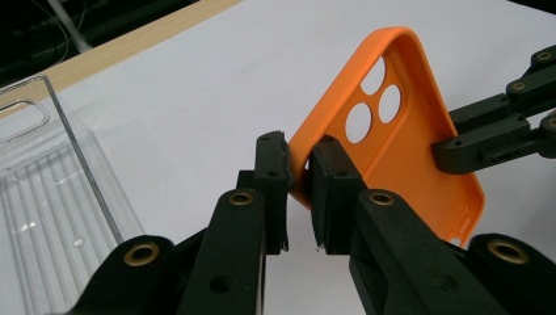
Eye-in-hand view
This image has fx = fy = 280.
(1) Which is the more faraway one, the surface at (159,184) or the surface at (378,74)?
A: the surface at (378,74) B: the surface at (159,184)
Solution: A: the surface at (378,74)
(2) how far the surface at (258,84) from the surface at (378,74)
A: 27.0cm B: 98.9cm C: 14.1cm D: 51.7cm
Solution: C: 14.1cm
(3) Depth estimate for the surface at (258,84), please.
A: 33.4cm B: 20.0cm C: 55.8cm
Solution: A: 33.4cm
